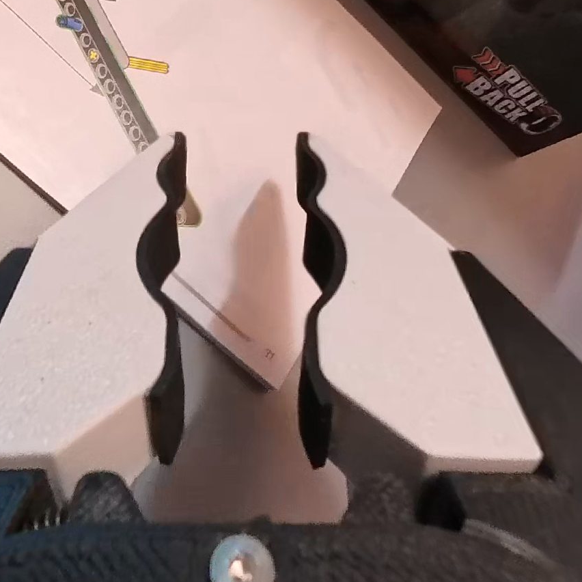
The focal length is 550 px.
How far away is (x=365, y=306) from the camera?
3.37 inches

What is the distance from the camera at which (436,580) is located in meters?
0.057

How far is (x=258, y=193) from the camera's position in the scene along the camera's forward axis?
0.165 meters

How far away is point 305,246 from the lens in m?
0.110

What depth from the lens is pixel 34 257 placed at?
0.288ft

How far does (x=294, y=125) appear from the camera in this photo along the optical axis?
0.174 m
